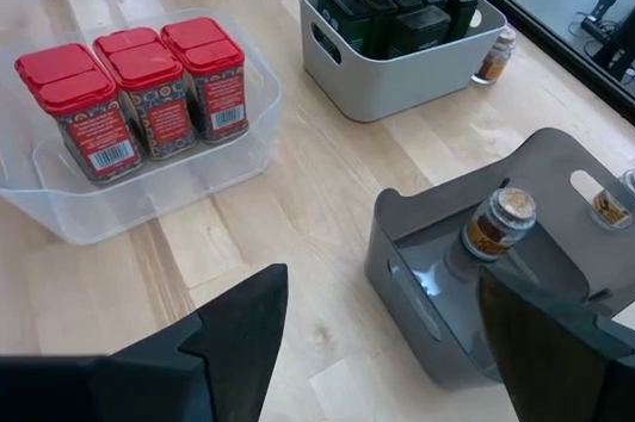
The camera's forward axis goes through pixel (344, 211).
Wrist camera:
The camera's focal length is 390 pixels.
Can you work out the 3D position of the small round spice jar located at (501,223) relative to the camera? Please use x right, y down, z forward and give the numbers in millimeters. (117, 8, 293)
